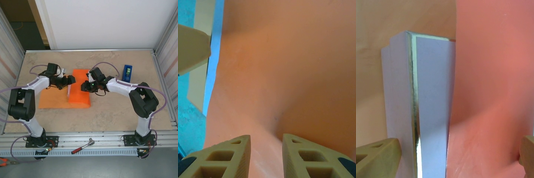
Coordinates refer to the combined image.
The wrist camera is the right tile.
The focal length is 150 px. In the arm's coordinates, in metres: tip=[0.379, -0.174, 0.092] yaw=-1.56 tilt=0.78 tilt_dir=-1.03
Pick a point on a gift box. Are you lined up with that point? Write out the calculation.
Gift box: at (432, 105)
Spot straight below the gripper: (450, 138)
Gap right in the picture ≈ -0.013 m
Gap up in the picture ≈ 0.025 m
Picture right, in the arm's axes = (cos(yaw), sin(yaw)) = (cos(-1.56), sin(-1.56)) = (0.011, -1.000)
Picture up, in the arm's axes = (-sin(yaw), cos(yaw)) = (1.000, 0.011)
Move = gap right × picture right + gap up × picture up = -0.013 × (0.011, -1.000) + 0.025 × (1.000, 0.011) = (0.025, 0.013) m
Goal = tip + move = (0.379, -0.174) + (0.025, 0.013) = (0.404, -0.161) m
Length of the move = √(0.025² + 0.013²) = 0.028 m
Lined up (within 0.02 m)? 0.028 ≥ 0.02, so no
